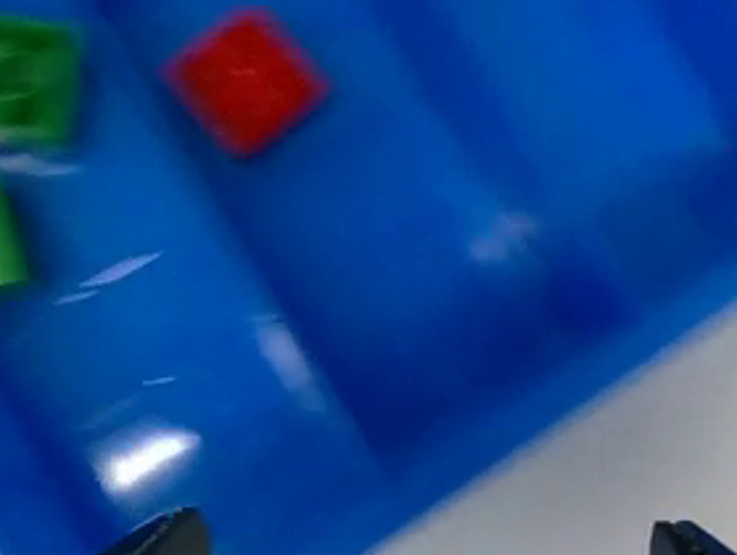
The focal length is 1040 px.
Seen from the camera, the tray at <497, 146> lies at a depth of 33.7 cm.
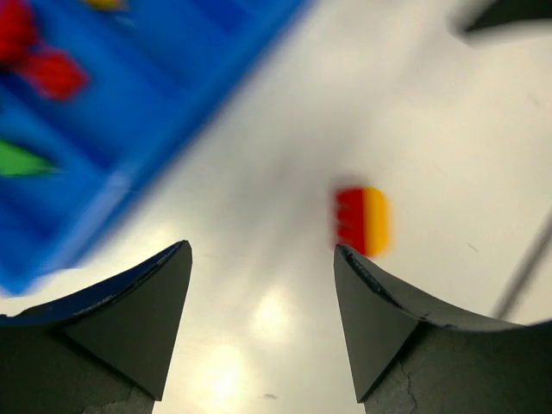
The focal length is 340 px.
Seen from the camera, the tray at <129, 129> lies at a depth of 29.6 cm.
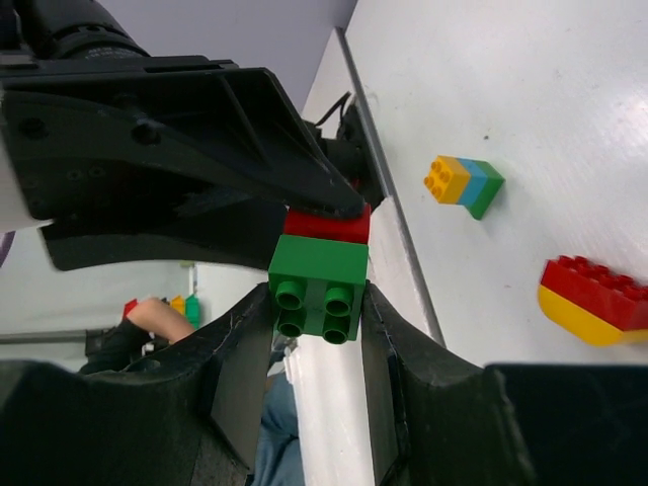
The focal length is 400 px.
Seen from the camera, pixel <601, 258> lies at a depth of 27.3 cm.
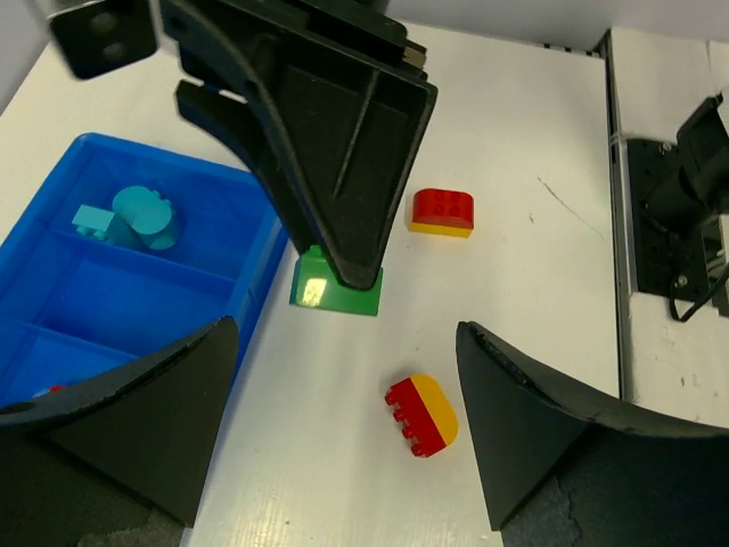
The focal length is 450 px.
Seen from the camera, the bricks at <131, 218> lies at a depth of 41.6 cm.
